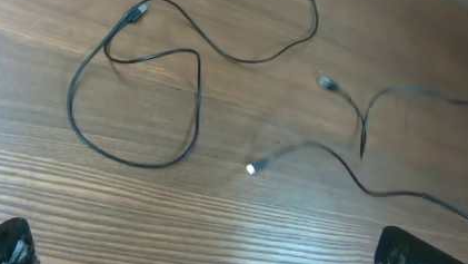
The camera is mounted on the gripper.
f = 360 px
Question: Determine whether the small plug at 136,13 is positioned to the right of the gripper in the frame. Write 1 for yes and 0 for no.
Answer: 0

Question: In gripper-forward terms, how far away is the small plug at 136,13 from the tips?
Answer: 389 mm

